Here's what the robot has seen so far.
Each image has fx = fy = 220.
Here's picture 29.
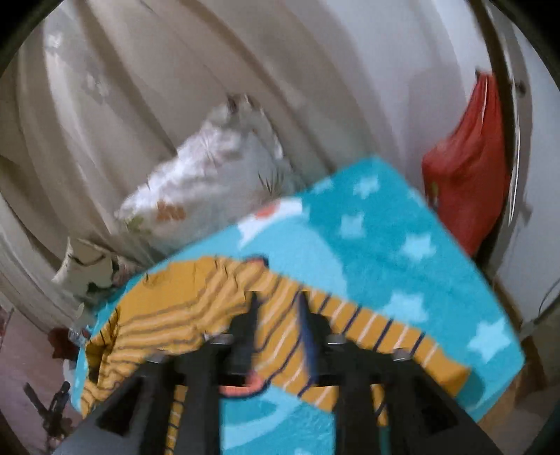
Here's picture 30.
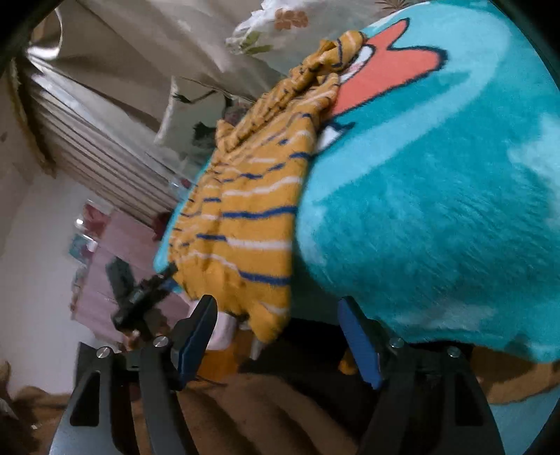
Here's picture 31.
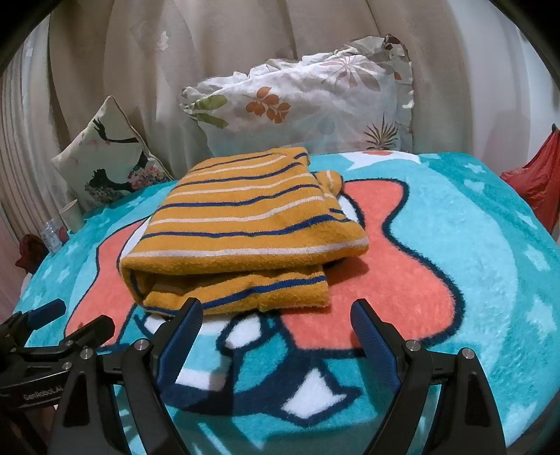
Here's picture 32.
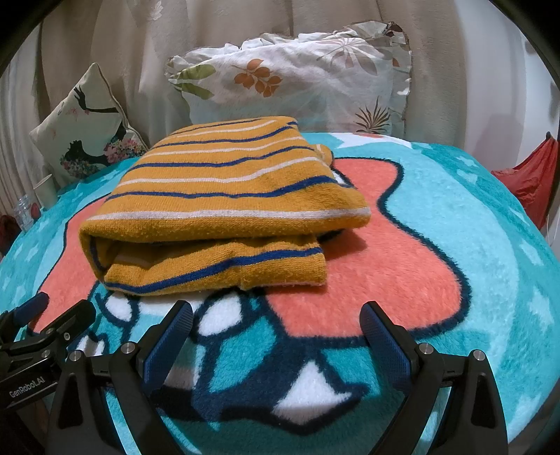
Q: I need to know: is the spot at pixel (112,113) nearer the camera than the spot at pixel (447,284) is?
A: No.
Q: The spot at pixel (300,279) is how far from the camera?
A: About 4.7 inches.
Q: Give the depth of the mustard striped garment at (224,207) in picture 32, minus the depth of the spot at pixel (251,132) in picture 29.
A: -9.9 inches.
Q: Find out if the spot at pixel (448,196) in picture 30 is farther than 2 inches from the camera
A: Yes.
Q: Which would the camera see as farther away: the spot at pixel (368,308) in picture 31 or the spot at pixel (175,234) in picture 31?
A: The spot at pixel (175,234) in picture 31.
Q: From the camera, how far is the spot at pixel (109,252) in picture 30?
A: About 66.3 inches.
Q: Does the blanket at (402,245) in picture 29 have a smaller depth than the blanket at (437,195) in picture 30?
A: No.
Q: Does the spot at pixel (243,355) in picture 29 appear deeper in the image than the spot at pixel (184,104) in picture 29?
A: No.
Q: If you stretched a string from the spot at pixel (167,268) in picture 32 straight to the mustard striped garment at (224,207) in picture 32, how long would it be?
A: About 2.1 inches.
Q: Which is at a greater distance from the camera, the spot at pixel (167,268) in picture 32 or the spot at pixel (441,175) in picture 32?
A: The spot at pixel (441,175) in picture 32.
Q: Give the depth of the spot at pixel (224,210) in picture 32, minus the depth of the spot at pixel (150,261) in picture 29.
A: -20.0 inches.
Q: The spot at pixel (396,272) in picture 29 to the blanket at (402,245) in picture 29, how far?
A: About 1.9 inches.
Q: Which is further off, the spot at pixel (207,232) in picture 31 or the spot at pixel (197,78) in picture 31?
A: The spot at pixel (197,78) in picture 31.
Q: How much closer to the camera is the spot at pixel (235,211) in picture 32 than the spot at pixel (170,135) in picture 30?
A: 22.3 inches.
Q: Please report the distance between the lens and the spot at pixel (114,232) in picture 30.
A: About 68.8 inches.
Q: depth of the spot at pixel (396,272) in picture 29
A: About 9.9 inches.
